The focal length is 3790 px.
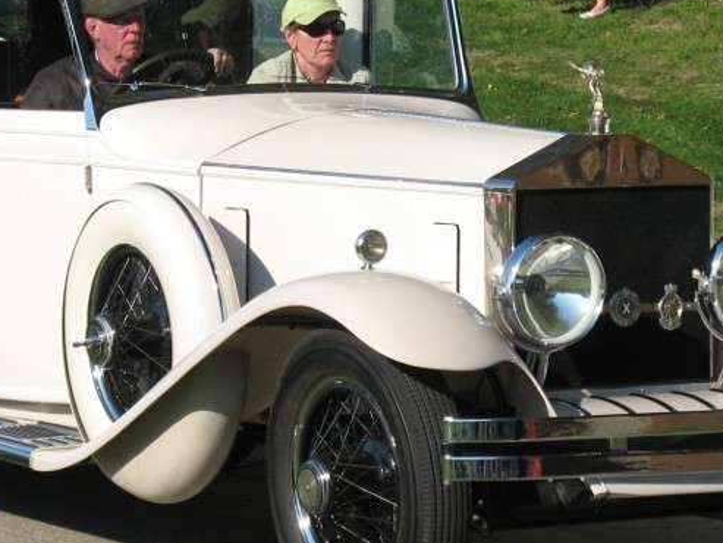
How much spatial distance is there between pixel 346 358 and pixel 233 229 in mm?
1317

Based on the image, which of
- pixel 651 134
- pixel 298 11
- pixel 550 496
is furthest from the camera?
pixel 651 134

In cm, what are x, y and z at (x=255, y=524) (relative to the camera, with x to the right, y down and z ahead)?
(-36, 87, 1302)

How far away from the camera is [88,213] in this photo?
11800mm

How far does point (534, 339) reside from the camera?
33.3ft

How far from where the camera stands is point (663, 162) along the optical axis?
10700 mm

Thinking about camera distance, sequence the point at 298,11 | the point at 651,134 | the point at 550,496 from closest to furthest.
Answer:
the point at 550,496 → the point at 298,11 → the point at 651,134

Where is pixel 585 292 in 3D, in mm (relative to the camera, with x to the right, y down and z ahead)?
(601, 57, 10163)

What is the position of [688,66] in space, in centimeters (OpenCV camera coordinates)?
(255, -159, 2951)

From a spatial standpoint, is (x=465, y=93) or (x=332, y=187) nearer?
(x=332, y=187)

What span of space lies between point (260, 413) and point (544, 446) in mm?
1844

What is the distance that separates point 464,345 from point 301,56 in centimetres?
310

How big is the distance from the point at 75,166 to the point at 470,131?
1336 millimetres

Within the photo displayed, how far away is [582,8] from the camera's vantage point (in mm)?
32378

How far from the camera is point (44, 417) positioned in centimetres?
1231

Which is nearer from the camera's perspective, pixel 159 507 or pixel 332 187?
pixel 332 187

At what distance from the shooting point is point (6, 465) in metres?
14.9

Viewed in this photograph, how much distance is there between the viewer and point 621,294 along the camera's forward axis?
10552 millimetres

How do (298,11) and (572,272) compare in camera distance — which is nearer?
(572,272)

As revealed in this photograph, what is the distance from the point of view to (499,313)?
10210 mm

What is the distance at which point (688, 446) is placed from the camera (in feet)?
32.3

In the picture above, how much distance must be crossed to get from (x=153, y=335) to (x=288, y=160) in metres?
0.68

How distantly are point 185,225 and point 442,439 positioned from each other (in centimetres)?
159
